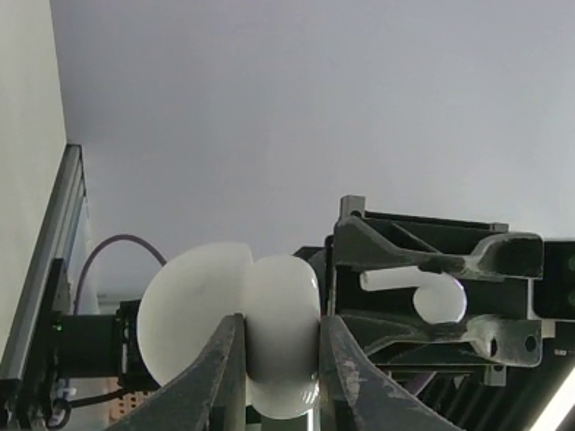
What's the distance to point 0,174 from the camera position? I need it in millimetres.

430

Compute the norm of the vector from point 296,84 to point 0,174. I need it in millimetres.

427

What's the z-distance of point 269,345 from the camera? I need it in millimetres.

136

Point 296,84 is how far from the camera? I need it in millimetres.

762

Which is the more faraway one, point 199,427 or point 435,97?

point 435,97

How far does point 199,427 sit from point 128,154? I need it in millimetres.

753

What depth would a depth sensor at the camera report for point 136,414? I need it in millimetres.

82

